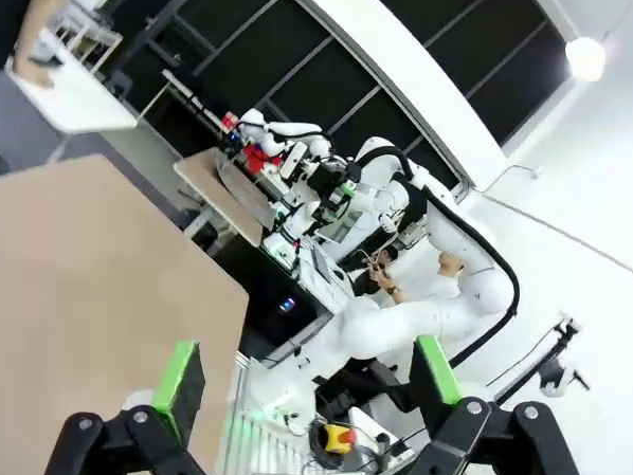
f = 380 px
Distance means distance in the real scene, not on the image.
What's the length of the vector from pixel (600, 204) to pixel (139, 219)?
About 3.68 m, straight-line.
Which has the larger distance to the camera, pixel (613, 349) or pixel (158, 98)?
Pixel (158, 98) is further.
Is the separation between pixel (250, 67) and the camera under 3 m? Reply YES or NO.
NO.
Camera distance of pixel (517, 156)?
Estimated at 4.67 m.
